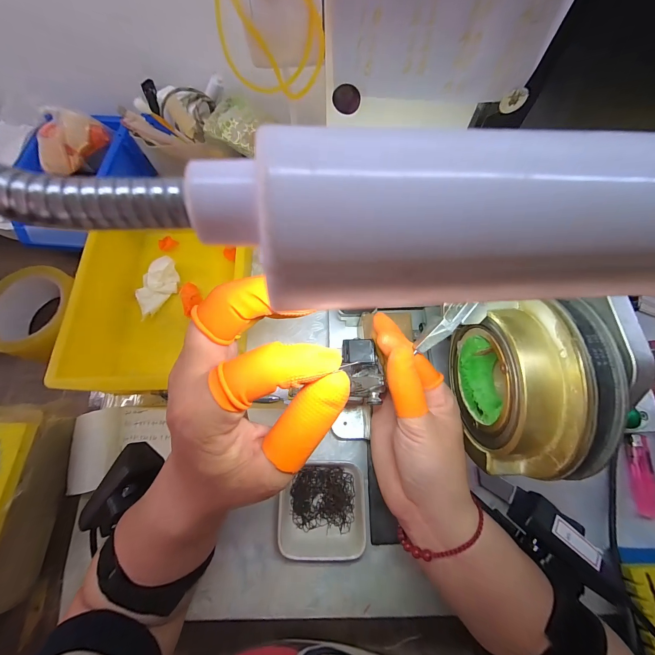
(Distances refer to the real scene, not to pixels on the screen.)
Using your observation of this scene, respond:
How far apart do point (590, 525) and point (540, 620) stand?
0.564 ft

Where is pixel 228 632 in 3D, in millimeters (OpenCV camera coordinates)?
(-90, 279, 268)

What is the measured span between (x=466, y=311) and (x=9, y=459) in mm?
375

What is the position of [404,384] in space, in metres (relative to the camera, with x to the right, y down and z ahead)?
(0.048, 0.036, 0.183)

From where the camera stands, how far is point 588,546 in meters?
0.215

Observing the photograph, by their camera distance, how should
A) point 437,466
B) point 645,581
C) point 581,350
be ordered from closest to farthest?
point 581,350 < point 437,466 < point 645,581

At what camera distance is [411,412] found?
183mm

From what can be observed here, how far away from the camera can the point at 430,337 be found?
190 millimetres

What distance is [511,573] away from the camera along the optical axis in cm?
18.3

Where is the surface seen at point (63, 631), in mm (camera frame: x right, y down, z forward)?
(-170, 196, 189)

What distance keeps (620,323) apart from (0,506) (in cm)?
43.8

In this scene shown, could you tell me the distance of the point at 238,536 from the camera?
0.953 ft

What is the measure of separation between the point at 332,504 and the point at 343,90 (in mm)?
324

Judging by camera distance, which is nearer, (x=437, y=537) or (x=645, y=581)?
(x=437, y=537)

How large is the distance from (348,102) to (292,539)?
342 millimetres

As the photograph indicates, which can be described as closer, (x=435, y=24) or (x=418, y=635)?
(x=435, y=24)

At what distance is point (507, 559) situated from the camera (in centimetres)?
18.5

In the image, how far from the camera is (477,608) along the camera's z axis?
0.184m

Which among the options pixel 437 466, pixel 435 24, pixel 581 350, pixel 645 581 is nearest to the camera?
pixel 435 24

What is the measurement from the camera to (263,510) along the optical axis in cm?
29.5

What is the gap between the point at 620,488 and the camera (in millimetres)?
295

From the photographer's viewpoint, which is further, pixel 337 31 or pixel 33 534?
pixel 33 534

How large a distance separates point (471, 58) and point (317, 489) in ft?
1.084
